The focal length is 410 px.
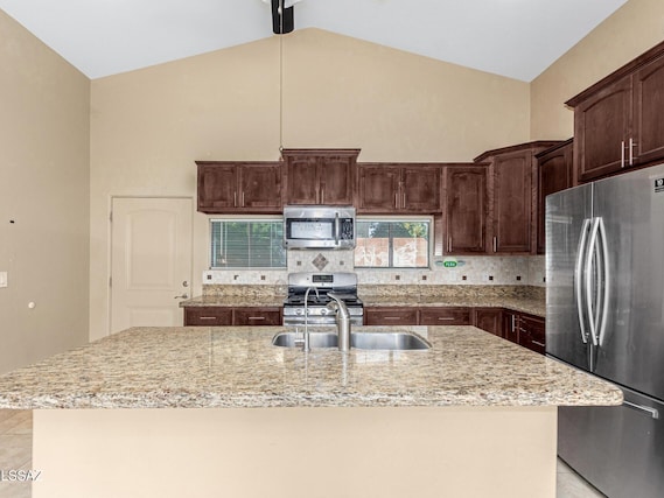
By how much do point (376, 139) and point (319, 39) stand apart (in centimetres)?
129

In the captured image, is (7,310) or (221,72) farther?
(221,72)

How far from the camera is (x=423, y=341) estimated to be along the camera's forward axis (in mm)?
1906

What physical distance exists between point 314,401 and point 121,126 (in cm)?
434

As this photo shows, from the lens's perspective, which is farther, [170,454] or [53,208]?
[53,208]

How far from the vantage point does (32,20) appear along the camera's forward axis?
11.1 ft

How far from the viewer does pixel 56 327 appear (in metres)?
3.87

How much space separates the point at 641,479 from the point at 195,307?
336 cm

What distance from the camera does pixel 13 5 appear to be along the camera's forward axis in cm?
317

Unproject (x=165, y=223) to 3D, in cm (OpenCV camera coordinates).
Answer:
(-185, -28, 447)

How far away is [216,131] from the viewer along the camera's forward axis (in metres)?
4.48

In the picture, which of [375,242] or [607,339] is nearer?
[607,339]

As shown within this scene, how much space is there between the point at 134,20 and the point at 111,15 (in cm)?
20

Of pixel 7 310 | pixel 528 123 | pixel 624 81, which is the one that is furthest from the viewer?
pixel 528 123

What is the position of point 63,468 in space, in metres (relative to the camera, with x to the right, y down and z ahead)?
(-0.91, 0.75, 1.36)

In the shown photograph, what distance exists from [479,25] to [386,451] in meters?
3.83

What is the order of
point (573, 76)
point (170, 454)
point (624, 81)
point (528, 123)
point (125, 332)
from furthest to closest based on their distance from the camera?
point (528, 123), point (573, 76), point (624, 81), point (125, 332), point (170, 454)

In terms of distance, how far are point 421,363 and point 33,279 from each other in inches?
141

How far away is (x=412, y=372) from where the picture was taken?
54.2 inches

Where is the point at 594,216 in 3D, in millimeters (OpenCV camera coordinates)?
(1462, -182, 2344)

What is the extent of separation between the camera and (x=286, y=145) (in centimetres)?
450

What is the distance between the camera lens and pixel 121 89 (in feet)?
14.5

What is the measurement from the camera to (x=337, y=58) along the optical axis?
180 inches
